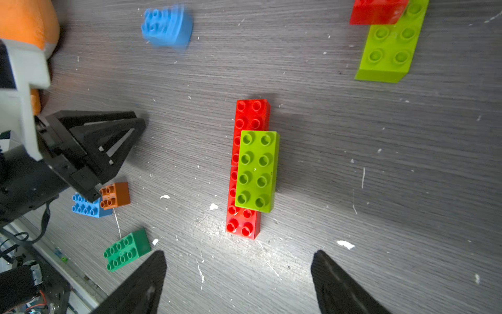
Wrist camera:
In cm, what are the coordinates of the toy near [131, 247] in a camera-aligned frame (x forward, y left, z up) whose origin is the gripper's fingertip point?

(14.1, 14.9, -6.2)

